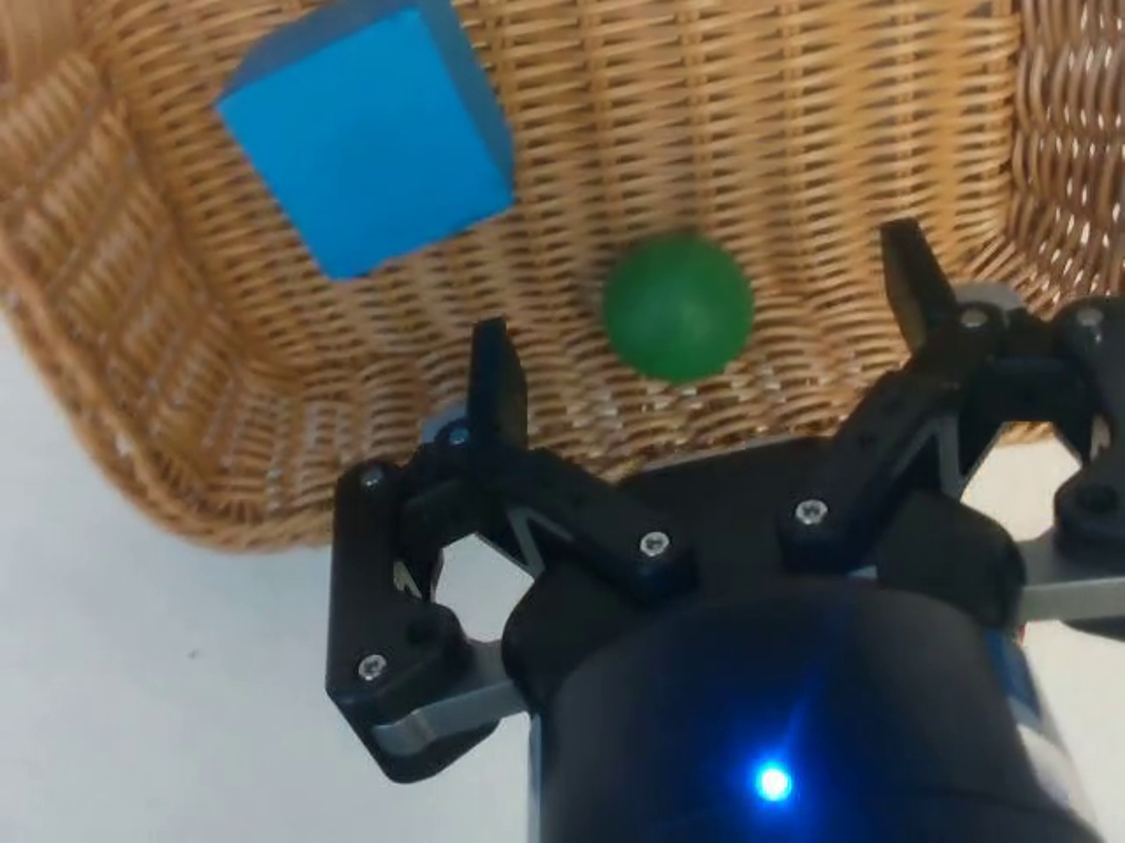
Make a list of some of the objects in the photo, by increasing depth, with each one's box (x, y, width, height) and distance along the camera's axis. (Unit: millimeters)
1. blue cube: [218, 0, 295, 279]; 237 mm
2. green ball: [603, 232, 151, 151]; 297 mm
3. brown wicker basket: [0, 0, 1125, 548]; 314 mm

